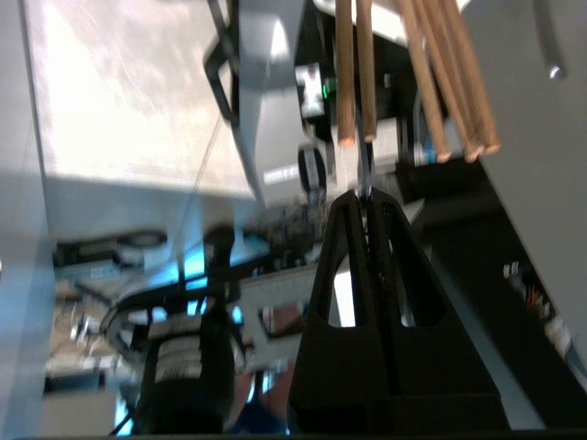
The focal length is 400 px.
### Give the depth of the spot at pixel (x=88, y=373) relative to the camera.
223.7cm

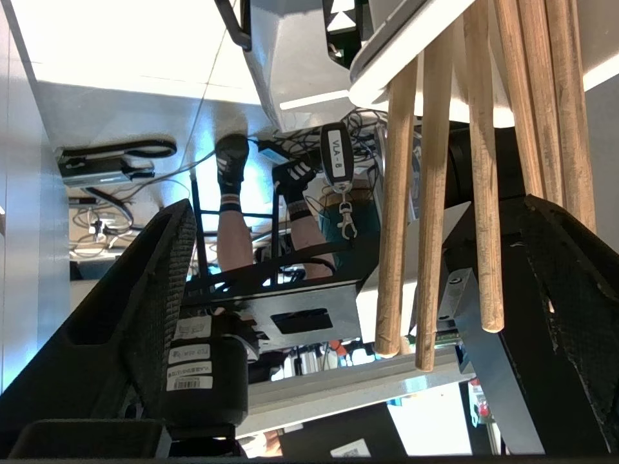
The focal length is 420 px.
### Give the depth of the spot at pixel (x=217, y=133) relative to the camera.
120.8cm

